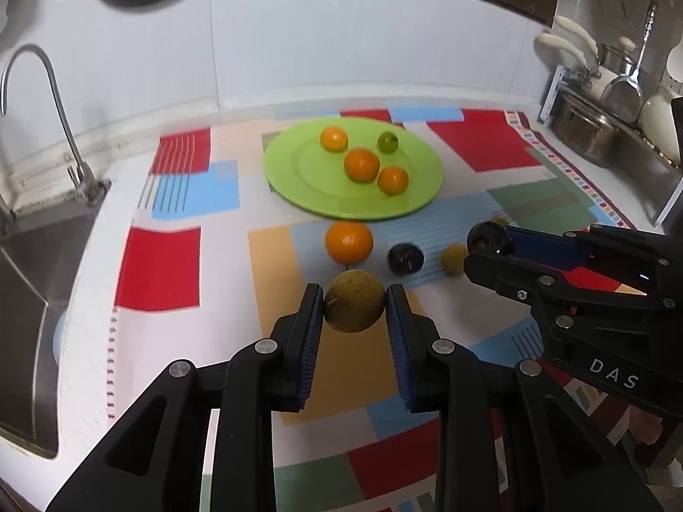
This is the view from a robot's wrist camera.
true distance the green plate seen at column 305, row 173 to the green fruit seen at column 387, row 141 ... 11.6 cm
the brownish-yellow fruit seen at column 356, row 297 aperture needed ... 2.5 cm
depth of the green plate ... 33.7 cm
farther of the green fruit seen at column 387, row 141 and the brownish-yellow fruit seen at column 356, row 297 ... The green fruit
